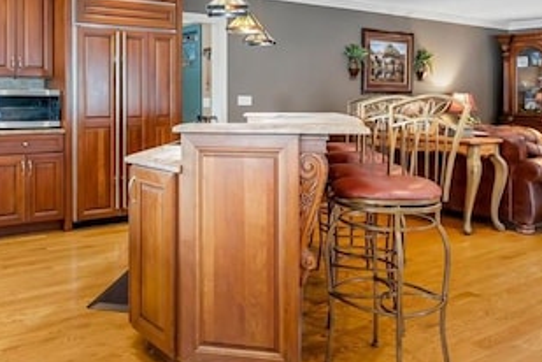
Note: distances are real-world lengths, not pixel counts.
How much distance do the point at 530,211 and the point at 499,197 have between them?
24 cm

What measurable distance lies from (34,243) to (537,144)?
419cm

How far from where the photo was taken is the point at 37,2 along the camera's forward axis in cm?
429

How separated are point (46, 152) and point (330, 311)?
2953 millimetres

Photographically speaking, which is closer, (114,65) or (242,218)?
(242,218)

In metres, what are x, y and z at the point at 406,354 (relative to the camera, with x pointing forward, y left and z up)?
(2.58, -0.56, -0.73)

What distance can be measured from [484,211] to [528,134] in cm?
75

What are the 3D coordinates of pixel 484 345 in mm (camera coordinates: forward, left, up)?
(2705, -923, -710)

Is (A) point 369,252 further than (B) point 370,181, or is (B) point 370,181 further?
(A) point 369,252

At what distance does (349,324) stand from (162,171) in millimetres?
1310

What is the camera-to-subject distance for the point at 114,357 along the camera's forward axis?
237 cm

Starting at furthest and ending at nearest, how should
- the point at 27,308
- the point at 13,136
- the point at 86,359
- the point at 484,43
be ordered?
the point at 484,43 > the point at 13,136 > the point at 27,308 > the point at 86,359

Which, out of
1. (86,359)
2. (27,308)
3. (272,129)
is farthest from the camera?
(27,308)

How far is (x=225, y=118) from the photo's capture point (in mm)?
6047

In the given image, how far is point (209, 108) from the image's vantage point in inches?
244

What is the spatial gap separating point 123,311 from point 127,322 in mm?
135

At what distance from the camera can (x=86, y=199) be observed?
4.54 m

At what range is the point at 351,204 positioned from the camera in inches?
87.6

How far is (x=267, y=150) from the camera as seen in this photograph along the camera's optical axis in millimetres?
1991

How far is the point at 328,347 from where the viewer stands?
2388 mm

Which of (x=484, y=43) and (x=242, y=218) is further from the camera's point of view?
(x=484, y=43)

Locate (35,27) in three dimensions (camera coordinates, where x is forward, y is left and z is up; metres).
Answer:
(4.32, 2.00, 1.30)

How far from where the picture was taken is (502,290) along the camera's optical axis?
135 inches
